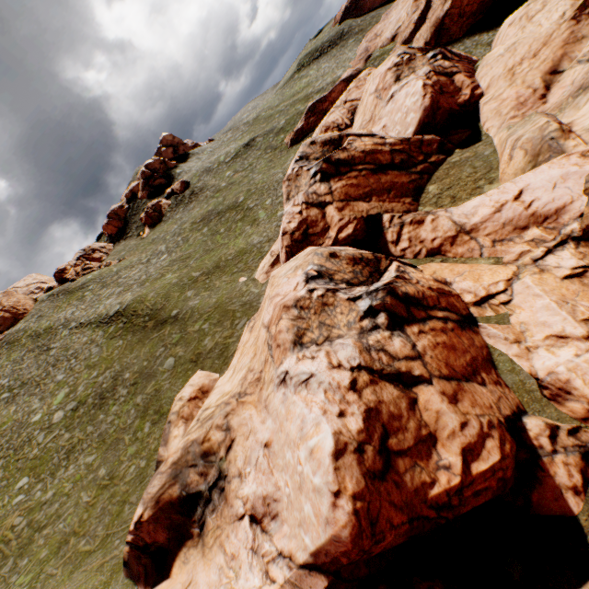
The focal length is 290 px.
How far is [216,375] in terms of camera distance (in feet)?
75.2

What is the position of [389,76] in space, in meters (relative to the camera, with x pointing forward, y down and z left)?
(30.52, -22.55, -9.87)

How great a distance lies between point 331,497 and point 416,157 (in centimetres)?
2537

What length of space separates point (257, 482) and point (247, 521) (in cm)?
146

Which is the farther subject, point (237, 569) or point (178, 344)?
point (178, 344)

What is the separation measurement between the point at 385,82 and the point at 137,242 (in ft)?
163

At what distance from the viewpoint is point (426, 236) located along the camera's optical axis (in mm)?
19812

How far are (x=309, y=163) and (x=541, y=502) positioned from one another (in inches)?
1041

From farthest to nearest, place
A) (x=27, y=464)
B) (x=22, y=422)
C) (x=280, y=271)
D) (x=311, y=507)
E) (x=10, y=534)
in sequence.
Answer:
(x=22, y=422)
(x=27, y=464)
(x=10, y=534)
(x=280, y=271)
(x=311, y=507)

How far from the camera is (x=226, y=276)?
32.1m

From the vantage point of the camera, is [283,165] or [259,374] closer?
[259,374]

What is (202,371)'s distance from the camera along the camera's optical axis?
2316 cm

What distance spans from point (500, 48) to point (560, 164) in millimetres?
19291

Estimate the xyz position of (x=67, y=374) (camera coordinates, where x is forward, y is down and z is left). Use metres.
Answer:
(33.47, 9.05, 25.78)

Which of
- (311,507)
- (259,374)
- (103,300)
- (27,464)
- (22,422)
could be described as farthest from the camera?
(103,300)

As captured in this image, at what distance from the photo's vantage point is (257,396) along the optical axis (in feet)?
52.5

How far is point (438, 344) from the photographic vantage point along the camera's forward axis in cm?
1252

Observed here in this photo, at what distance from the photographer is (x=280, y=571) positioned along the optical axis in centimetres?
1033

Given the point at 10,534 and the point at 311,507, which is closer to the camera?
the point at 311,507

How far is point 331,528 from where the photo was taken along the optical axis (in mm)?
8469

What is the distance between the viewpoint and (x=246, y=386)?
55.9ft

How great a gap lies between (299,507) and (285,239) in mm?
17554

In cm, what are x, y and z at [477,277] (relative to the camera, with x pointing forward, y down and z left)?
(1636, -95, -1015)
